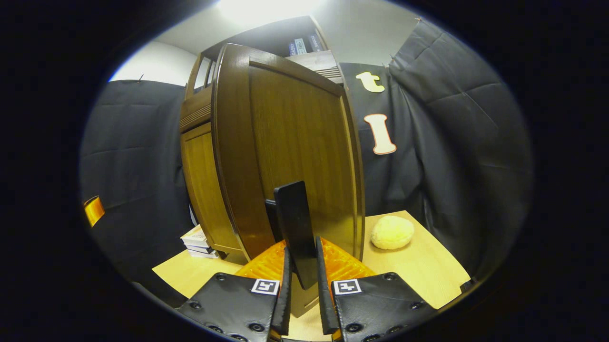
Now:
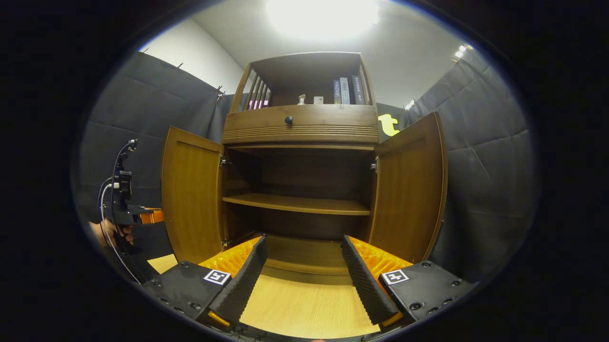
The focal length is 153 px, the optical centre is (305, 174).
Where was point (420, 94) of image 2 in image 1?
[395, 50]
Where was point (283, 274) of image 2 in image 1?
hidden
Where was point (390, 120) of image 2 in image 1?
[370, 77]
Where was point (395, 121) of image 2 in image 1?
[376, 78]
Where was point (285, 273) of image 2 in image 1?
hidden
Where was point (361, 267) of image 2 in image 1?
on the gripper
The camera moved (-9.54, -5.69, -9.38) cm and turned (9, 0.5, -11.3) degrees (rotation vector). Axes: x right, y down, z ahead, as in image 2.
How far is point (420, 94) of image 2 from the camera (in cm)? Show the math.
Match in image 1: (395, 50)
Lens distortion: too large to triangulate
Depth ≈ 108.4 cm
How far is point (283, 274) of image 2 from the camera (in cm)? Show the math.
Match in image 1: hidden, so can't triangulate
Depth ≈ 50.1 cm
